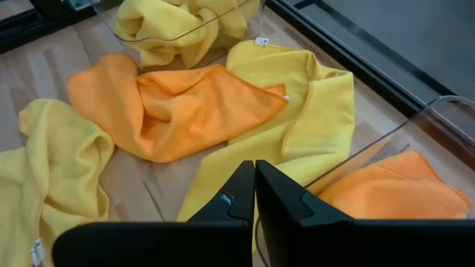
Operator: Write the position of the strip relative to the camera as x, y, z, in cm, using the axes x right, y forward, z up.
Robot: [9.9, 31.6, 2.6]
